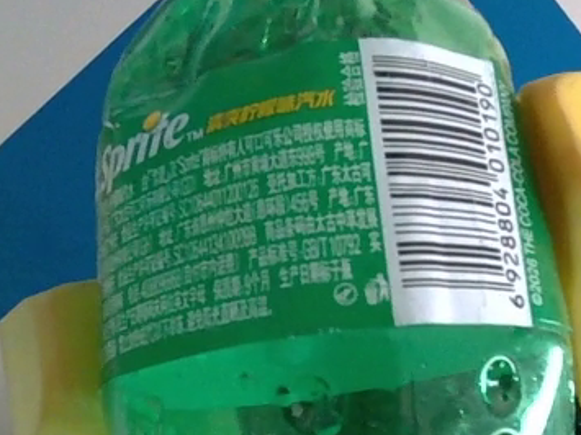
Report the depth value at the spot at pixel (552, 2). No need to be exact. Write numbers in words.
Sixty-one centimetres.
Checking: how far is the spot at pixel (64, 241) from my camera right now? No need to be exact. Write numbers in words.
Sixty-five centimetres.
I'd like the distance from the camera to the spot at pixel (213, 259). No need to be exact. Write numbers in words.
Seven centimetres.
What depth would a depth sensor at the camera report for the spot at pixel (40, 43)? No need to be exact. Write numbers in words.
Sixty-four centimetres.
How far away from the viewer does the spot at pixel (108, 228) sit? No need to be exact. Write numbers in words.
Eight centimetres.
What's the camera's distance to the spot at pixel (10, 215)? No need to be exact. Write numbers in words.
Sixty-five centimetres.
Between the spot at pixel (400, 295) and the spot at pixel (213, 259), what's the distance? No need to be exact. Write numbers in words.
Two centimetres.
